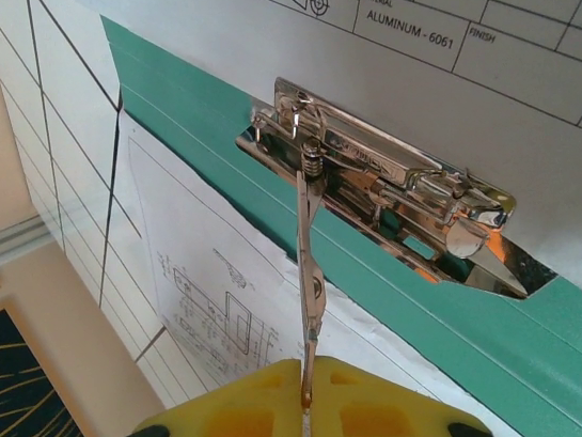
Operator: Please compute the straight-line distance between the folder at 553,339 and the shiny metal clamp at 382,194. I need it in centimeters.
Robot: 5.4 cm
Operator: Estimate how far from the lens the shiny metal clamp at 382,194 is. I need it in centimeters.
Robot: Roughly 11.6 cm from the viewpoint.
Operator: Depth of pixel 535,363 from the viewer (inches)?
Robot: Maybe 4.1 in.
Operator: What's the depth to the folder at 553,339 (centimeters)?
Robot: Looks like 9.7 cm.
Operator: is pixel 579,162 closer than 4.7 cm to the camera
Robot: no
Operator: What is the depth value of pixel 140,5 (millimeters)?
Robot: It's roughly 164 mm from the lens.
